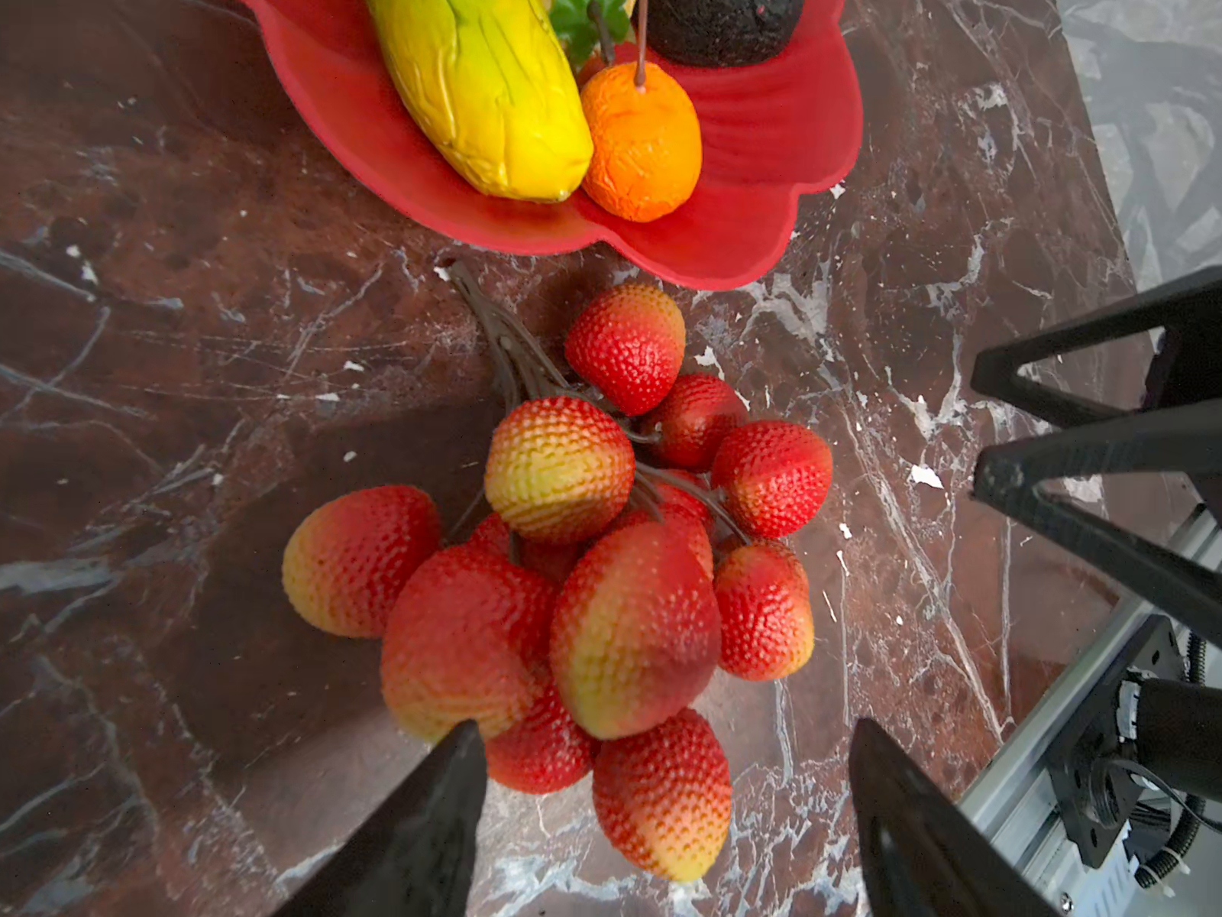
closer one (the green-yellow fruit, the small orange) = The green-yellow fruit
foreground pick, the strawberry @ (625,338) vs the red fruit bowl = The strawberry
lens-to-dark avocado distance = 20.9 centimeters
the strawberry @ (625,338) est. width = 3.6 centimeters
